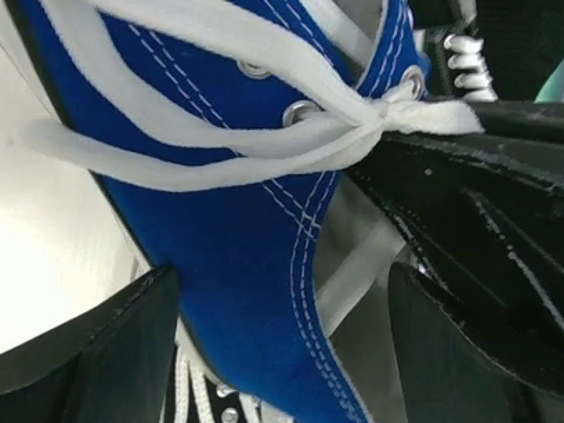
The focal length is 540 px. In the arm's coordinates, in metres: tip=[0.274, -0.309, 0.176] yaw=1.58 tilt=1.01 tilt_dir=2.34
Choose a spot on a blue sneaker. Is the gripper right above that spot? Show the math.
Blue sneaker: pixel (213, 31)
Spot straight below the gripper: (281, 277)
Gap right in the picture ~ -0.036 m
Gap up in the picture ~ 0.062 m
Picture right, in the arm's axes = (cos(yaw), sin(yaw)) = (cos(1.58), sin(1.58)) = (-0.009, 1.000)
Picture up, in the arm's axes = (-sin(yaw), cos(yaw)) = (-1.000, -0.009)
Move = gap right * picture right + gap up * picture up = -0.036 * (-0.009, 1.000) + 0.062 * (-1.000, -0.009) = (-0.062, -0.037) m
Goal = tip + move = (0.274, -0.309) + (-0.062, -0.037) = (0.212, -0.346) m
Length of the move = sqrt((-0.062)**2 + (-0.037)**2) = 0.072 m
Lined up (within 0.02 m)? 0.072 >= 0.02, so no
